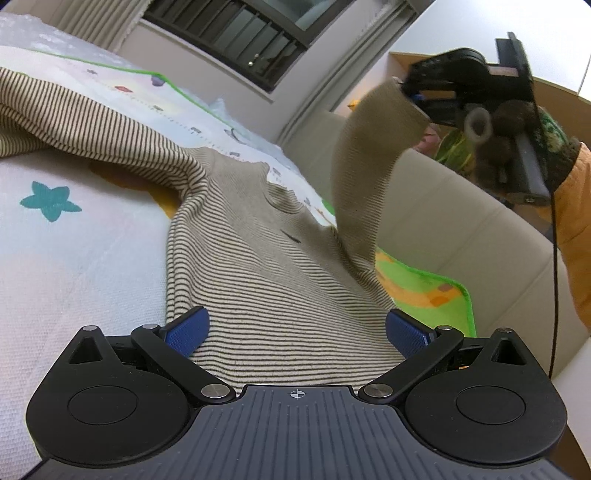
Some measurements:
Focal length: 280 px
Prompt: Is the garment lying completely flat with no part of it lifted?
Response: No, one of its sleeves is being held up in the air.

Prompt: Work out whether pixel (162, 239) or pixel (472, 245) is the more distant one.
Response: pixel (472, 245)

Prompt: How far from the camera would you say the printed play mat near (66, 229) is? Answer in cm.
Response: 11.4 cm

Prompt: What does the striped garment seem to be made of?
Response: It seems to be made of soft knit fabric.

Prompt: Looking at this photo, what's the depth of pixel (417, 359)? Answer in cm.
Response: 7.3 cm

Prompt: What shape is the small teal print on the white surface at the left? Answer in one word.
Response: Star

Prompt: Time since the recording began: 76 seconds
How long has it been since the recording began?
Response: It has been 76 seconds since the recording began.

